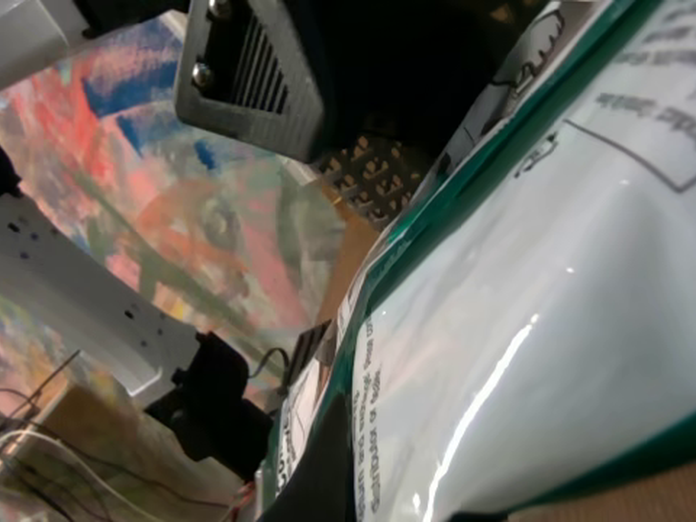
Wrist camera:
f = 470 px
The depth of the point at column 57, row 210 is 43.8 inches.
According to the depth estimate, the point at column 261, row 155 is 37.0 inches from the camera.
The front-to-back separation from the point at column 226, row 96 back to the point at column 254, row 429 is 13.0 inches.
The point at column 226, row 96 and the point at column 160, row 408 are 13.8 inches apart.
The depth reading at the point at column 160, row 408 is 16.4 inches.
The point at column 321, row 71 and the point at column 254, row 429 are 17.0 inches apart.
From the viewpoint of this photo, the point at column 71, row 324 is 14.8 inches away.
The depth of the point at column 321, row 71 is 4.2 inches.
